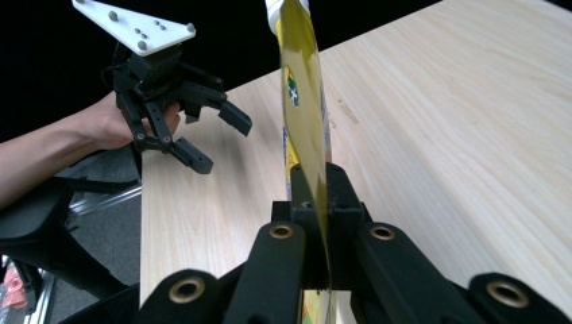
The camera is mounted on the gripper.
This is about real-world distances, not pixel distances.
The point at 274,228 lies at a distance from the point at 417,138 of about 0.294 m.
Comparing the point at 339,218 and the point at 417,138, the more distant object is the point at 417,138.
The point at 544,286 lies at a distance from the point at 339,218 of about 0.242 m.
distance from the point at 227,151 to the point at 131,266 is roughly 0.951 m
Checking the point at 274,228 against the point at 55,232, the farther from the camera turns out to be the point at 55,232.
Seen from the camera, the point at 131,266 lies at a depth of 1.090 m.
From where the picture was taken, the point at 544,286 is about 0.218 m away.
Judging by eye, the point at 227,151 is 0.390 m from the camera.
